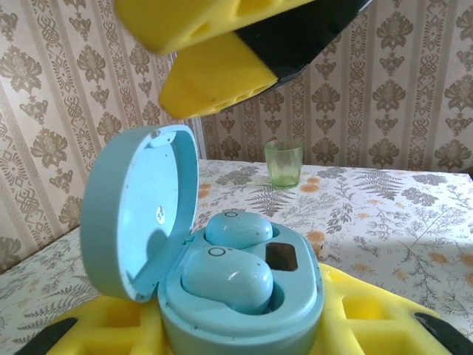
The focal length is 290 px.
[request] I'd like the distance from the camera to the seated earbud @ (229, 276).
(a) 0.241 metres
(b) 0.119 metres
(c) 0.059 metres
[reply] c
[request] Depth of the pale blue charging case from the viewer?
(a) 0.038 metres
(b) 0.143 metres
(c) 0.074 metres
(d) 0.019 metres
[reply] c
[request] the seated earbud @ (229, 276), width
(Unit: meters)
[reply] 0.012 metres
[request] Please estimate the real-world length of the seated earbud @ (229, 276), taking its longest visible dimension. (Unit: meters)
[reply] 0.020 metres
